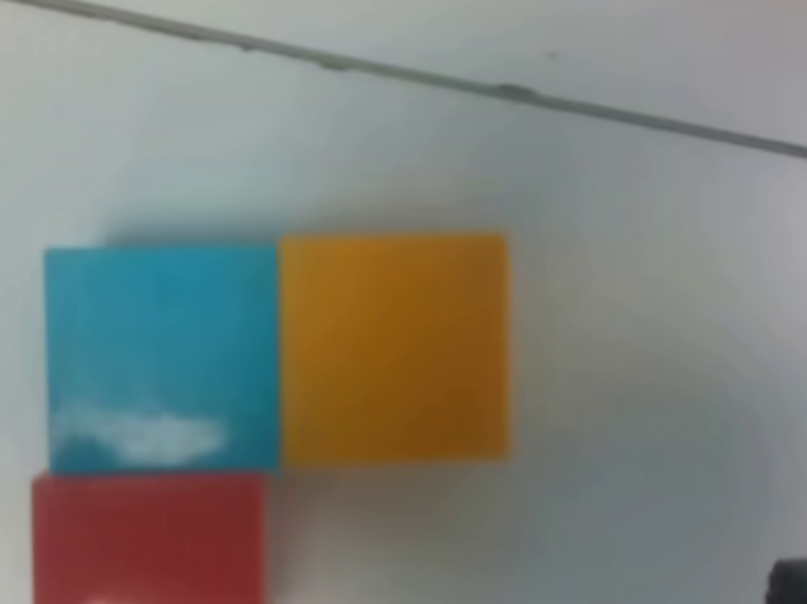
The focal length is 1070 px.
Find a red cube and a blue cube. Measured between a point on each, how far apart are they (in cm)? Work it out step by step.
Red cube: pixel (148, 585), depth ≈ 17.9 cm
Blue cube: pixel (164, 360), depth ≈ 18.3 cm
Offset in the image plane ≈ 3.8 cm
Depth offset = 18.3 - 17.9 = 0.4 cm
Total distance = √(offset in the image plane² + depth offset²) = √(3.8² + 0.4²) = 3.8 cm
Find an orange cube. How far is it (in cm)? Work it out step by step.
Position in the image: (397, 349)
Opposite edges: (394, 233), (397, 462)
Size in the image = √((397 - 394)² + (462 - 233)²) = 229 px
True size ≈ 3.9 cm
Distance from the camera = focal length · true size / size in the image = 1070 · 3.9 / 229 = 18.2 cm
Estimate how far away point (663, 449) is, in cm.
22.3
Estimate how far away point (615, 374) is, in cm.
22.2
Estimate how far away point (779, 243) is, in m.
0.220
